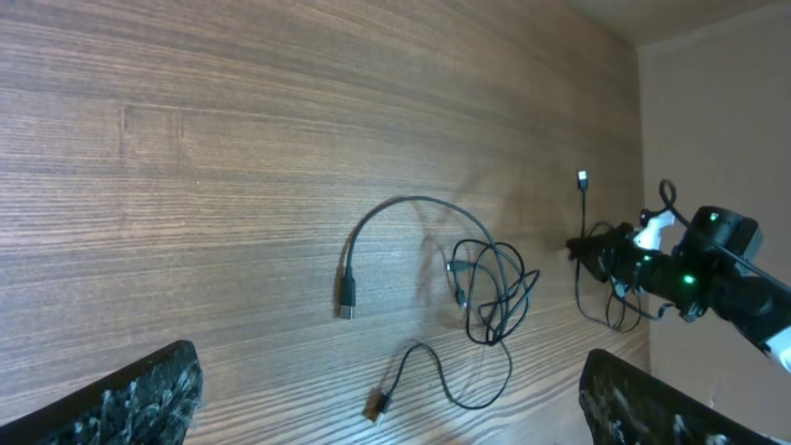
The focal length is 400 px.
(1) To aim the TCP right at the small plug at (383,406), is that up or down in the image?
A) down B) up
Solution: A) down
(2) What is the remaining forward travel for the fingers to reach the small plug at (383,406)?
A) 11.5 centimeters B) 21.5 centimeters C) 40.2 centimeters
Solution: B) 21.5 centimeters
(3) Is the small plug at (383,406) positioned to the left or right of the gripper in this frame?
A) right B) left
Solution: B) left
